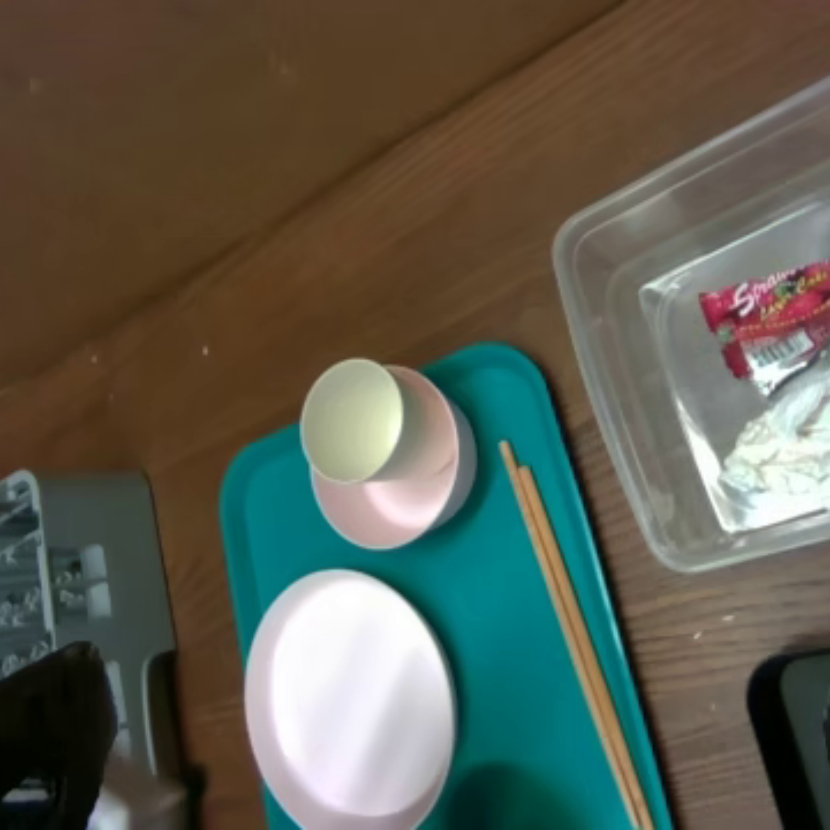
Prompt: Does the small white cup come in wider than 50 mm?
Response: Yep

Prompt: Is the teal tray near <531, 773> sitting left or right of the small pale pink round dish near <383, 515> in the photo?
Response: Right

Prompt: which way must the red shiny snack wrapper travel sideways to end up centred in the photo?
Response: Left

